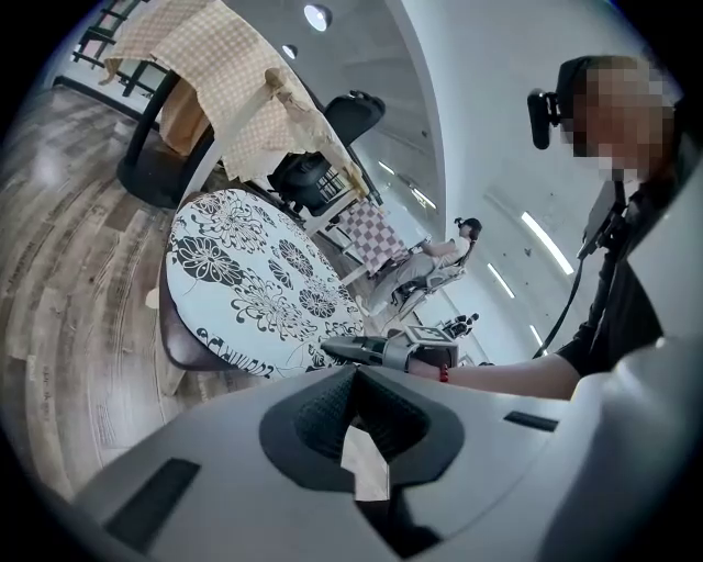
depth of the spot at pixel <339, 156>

37.6 centimeters

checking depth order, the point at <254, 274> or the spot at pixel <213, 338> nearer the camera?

the spot at pixel <213, 338>

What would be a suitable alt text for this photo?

A fisheye view from a gripper shows a round floral-covered surface, a person wearing head-mounted gear and another person seated in the background.

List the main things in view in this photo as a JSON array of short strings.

["person wearing a head-mounted device", "seated person in the background", "round surface with a black and white floral cover", "checkered cloths", "black chair", "wood-look floor", "ceiling lights", "gripper"]

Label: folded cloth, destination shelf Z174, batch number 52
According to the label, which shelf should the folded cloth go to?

The folded cloth should go to shelf Z174.

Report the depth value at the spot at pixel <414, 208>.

487.8 centimeters

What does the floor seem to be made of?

The floor seems to be made of wood or wood-look planks.

